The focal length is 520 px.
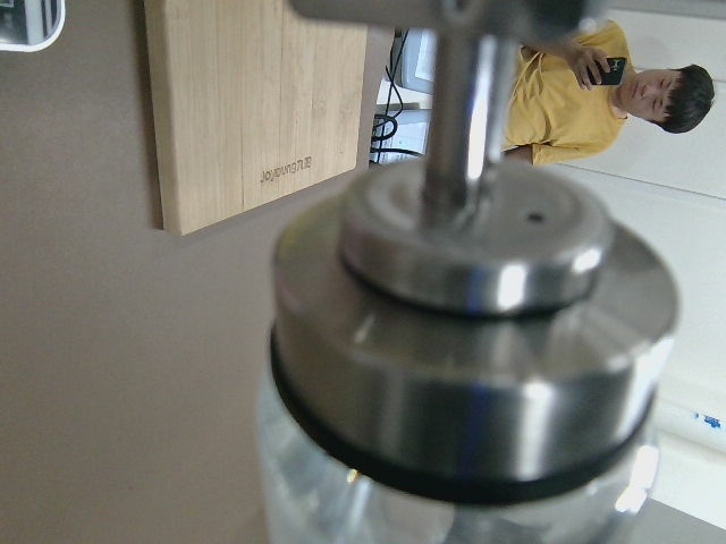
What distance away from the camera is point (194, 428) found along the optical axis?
0.466 meters

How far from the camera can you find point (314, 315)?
0.745 feet

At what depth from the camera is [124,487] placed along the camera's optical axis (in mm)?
409

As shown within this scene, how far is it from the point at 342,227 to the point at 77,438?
24.9 centimetres

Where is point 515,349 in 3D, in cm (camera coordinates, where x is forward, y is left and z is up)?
(21.4, -6.2, -3.2)

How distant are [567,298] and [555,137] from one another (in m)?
1.853

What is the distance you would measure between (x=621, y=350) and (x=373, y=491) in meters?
0.130

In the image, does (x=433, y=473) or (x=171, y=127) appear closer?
(x=433, y=473)

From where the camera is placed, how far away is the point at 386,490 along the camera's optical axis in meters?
0.215

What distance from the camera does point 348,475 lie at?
0.229m

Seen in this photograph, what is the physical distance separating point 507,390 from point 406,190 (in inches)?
4.07

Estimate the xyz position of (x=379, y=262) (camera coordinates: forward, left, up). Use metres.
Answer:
(0.226, -0.006, 0.003)

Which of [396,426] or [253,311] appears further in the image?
[253,311]

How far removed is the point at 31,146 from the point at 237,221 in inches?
6.95

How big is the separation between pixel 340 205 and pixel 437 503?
0.516 feet

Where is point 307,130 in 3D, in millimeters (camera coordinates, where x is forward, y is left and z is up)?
(451, 48, 120)

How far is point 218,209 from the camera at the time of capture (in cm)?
38.3

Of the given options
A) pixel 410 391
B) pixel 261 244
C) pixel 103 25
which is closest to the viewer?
pixel 410 391

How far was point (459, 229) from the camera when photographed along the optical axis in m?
0.228

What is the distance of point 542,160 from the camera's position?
79.35 inches

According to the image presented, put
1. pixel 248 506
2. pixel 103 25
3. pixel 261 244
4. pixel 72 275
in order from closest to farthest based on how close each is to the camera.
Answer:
pixel 103 25, pixel 72 275, pixel 261 244, pixel 248 506

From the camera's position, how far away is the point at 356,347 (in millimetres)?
210

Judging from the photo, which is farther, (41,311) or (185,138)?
(185,138)
